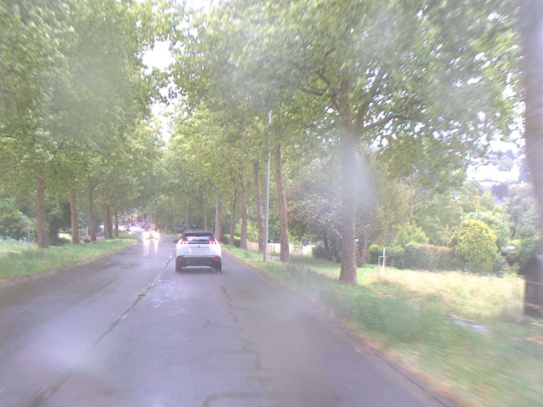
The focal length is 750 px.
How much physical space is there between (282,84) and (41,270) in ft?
32.6

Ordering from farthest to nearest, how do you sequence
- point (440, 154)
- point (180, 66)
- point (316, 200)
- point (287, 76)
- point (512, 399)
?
point (316, 200), point (180, 66), point (287, 76), point (440, 154), point (512, 399)

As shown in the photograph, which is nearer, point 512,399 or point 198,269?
point 512,399

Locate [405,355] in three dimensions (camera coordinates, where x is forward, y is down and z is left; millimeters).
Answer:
(9267, 1781, -1634)

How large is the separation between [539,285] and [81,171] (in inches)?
1374

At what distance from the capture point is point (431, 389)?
7662 mm

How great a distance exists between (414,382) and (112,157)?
36.2 meters

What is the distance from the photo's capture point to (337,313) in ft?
45.1

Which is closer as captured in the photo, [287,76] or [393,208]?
[287,76]

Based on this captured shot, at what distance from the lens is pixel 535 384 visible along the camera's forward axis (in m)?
7.39

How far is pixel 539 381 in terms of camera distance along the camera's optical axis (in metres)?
7.58

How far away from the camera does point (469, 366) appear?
806 cm

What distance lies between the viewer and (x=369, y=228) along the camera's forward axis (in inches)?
2418

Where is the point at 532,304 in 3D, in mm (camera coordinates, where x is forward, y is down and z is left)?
(25598, 3216, -8723)

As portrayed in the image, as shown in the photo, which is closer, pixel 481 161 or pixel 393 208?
pixel 481 161

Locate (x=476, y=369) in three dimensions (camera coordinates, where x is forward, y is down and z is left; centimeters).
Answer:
(803, 168, -216)

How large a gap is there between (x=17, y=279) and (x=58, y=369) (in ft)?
46.5

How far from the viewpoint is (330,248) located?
7709 cm

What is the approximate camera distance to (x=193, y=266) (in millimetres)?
27607

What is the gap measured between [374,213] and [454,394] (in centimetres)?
6113

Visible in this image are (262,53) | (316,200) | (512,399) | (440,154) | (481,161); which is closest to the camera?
(512,399)

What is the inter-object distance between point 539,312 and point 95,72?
17520mm

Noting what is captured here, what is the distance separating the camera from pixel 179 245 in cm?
2814
